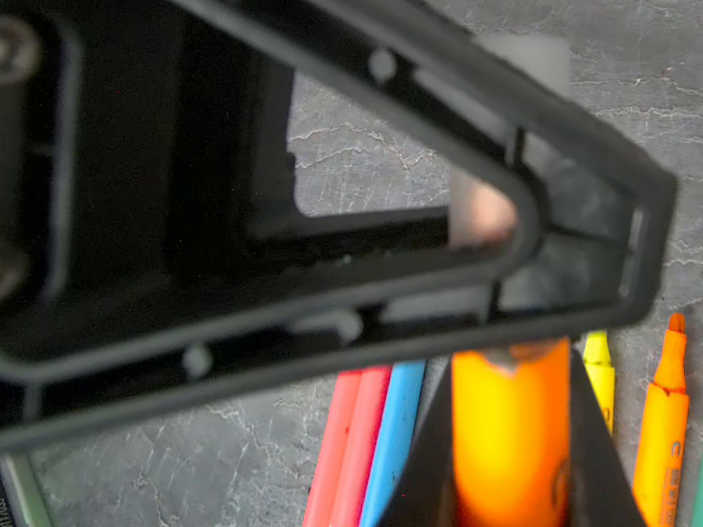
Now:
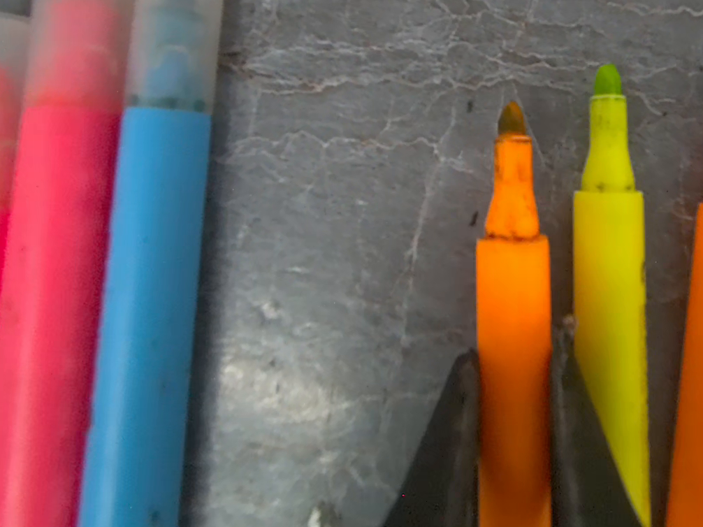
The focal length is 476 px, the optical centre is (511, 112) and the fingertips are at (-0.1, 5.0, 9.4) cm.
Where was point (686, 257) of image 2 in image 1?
[642, 417]
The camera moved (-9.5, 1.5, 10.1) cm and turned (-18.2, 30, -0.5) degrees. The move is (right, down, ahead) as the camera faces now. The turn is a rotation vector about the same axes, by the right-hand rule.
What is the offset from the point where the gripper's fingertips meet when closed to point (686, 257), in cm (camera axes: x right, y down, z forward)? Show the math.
Same point in image 1: (642, 417)
Lens distortion: small
Corrected for the turn = (642, 417) rotated by (18.2, -30, 0.5) degrees = (383, 232)
Parallax in x = 383 - 686 = -303 px
Pixels from centre = 383 - 511 = -128 px
Depth = (focal length * move right - pixels from centre * move ahead) / parallax = (476 * (-9.5) - (-128) * 10.1) / (-303) = (-4522 - (-1292.8)) / (-303) = -3229.2 / (-303) = 10.7 cm
Right of the camera ≈ 3.9 cm
Down from the camera ≈ 3.1 cm
Offset = (right, down, depth) - fingertips = (3.9, 3.1, 10.7) - (-0.1, 5.0, 9.4) = (4.0, -1.9, 1.3) cm
Would closing now pinch that exact spot? no
